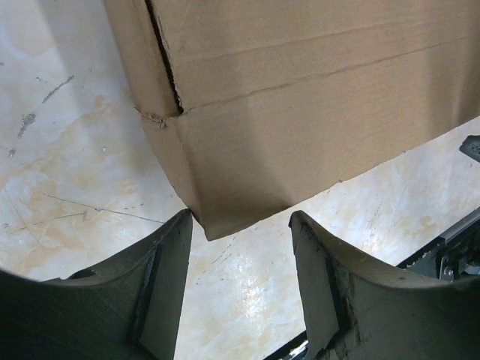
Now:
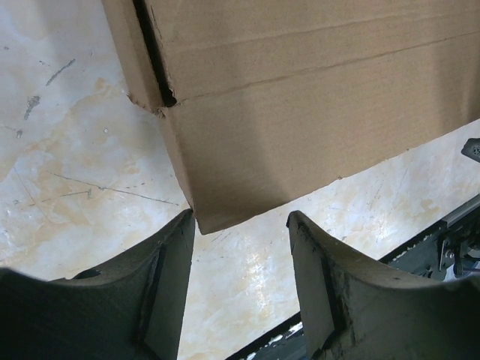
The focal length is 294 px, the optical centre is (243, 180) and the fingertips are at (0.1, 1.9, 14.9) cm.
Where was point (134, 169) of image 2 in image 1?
[133, 189]
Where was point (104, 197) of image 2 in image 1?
[100, 219]
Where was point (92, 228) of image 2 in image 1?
[87, 252]
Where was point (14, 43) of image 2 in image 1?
[10, 59]
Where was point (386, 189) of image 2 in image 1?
[386, 206]
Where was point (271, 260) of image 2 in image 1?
[272, 281]
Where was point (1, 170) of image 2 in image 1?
out of view
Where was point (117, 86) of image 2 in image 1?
[118, 103]
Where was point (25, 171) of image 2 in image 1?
[17, 192]
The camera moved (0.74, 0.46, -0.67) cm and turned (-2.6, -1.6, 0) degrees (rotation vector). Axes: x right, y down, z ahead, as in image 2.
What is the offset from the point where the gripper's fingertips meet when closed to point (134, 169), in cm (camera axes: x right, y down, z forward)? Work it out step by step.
In image 1: (133, 189)
Lens distortion: small
Without the rotation = (133, 189) rotated by (2.6, 1.6, 0) degrees = (142, 176)
Parallax in x = 142 − 134 = 8 px, too small to triangulate
Depth by eye ≈ 18.5 cm
Right of the camera = (x − centre x) × depth / focal length = (134 − 243) × 18.5 / 294 = -6.9 cm
Down from the camera = (y − centre y) × depth / focal length = (169 − 180) × 18.5 / 294 = -0.7 cm
From the fingertips = (right, down, depth) − fingertips = (-6.9, -0.7, 18.5) − (0.1, 1.9, 14.9) = (-7.0, -2.6, 3.6) cm
Between the fingers? no
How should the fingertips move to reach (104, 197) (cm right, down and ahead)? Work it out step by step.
In image 1: (100, 219)
Lens distortion: small
Without the rotation = (100, 219) rotated by (2.6, 1.6, 0) degrees = (111, 205)
Parallax in y = 205 − 197 = 8 px, too small to triangulate
Depth by eye ≈ 18.2 cm
Right of the camera = (x − centre x) × depth / focal length = (104 − 243) × 18.2 / 294 = -8.6 cm
Down from the camera = (y − centre y) × depth / focal length = (197 − 180) × 18.2 / 294 = 1.1 cm
From the fingertips = (right, down, depth) − fingertips = (-8.6, 1.1, 18.2) − (0.1, 1.9, 14.9) = (-8.7, -0.8, 3.3) cm
Between the fingers? no
